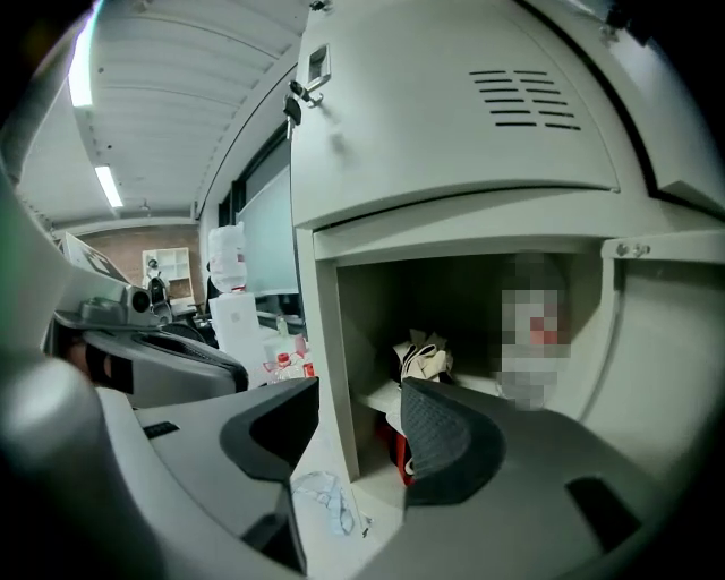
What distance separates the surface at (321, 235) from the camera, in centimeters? 16.8 centimeters
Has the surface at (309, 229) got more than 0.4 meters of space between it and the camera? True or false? False
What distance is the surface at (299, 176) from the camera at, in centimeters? 14.1 centimeters
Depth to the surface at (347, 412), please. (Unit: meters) 0.213 meters
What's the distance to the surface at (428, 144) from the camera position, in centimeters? 8.8 centimeters
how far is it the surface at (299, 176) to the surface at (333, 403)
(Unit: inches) 10.5 inches
